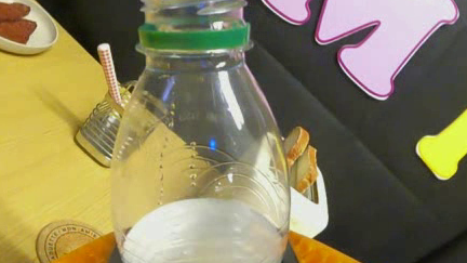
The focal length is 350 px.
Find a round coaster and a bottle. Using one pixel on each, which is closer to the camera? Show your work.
Round coaster: pixel (65, 235), depth ≈ 31.1 cm
Bottle: pixel (200, 175), depth ≈ 9.0 cm
Compare the depths: 9.0 < 31.1
Closer to the camera: bottle
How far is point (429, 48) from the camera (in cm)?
62.0
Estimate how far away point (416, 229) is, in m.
0.706
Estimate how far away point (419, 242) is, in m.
0.712
